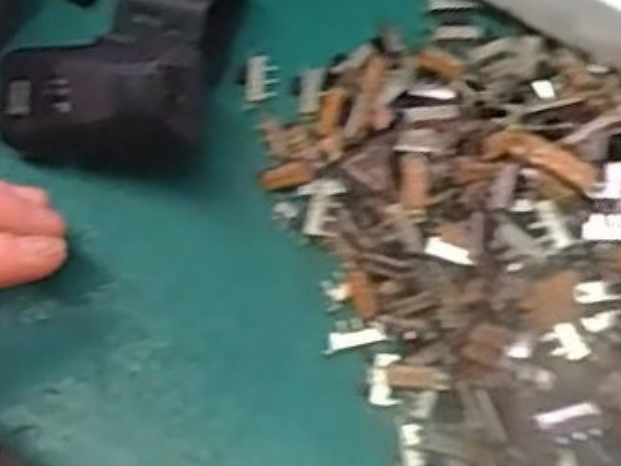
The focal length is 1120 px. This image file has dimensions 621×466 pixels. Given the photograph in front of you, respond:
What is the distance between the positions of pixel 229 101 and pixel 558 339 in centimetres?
13.4

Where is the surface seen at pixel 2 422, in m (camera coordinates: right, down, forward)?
(-0.094, 0.058, 0.346)

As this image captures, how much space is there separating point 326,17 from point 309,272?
9.3cm

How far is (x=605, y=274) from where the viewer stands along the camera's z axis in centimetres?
32.3

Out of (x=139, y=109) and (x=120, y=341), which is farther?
(x=120, y=341)

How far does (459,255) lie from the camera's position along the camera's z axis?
0.34m

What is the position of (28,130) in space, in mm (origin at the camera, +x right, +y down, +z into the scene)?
(-88, -32, 346)

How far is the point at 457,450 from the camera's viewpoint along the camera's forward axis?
0.34 m

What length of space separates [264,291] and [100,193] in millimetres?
64

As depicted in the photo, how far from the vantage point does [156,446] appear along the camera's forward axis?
1.137 feet

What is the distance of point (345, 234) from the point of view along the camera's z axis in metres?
0.36

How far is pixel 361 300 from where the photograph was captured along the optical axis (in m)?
0.36

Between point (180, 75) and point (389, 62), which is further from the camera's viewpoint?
point (389, 62)

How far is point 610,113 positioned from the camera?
0.35m

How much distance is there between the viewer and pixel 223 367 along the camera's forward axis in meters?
0.36

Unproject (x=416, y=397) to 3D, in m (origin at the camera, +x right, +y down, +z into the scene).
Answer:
(0.032, 0.050, 0.349)

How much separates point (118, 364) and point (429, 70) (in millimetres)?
142

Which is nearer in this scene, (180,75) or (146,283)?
(180,75)

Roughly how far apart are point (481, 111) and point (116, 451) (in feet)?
0.52

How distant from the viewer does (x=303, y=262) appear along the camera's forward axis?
36.2cm

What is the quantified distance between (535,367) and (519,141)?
72 millimetres
